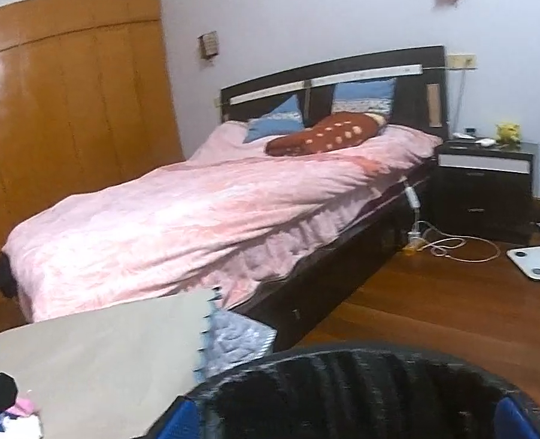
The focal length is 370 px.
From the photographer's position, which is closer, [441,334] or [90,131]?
[441,334]

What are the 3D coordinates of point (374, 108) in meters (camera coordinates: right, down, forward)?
(0.562, -0.647, 1.983)

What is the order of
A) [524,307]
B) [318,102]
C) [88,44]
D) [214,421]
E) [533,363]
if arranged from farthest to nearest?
[88,44], [318,102], [524,307], [533,363], [214,421]

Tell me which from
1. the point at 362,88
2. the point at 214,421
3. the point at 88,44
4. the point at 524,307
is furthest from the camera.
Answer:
the point at 88,44

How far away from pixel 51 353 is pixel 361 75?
2.209 meters

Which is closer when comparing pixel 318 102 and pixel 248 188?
pixel 248 188

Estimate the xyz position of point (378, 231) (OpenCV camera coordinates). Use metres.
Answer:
(0.459, 0.044, 1.519)

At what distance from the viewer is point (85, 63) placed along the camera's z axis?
119.36 inches

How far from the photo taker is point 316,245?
1.256m

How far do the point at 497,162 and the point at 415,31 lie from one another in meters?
0.996

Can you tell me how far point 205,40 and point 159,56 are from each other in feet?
2.711

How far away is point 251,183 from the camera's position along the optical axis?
1.277 m

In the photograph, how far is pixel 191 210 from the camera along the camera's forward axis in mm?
1057

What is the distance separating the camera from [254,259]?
42.03 inches

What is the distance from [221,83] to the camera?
3.208 m

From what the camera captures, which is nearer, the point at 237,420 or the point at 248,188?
the point at 237,420

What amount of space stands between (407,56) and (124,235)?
1.854m

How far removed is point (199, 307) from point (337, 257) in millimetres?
850

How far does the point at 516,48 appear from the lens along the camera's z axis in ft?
4.974

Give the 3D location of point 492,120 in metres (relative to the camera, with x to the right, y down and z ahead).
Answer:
(1.192, -0.613, 1.746)

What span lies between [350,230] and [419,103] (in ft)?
3.535

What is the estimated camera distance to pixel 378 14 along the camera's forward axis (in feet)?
6.629

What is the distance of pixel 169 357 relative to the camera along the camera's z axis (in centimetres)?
42.5
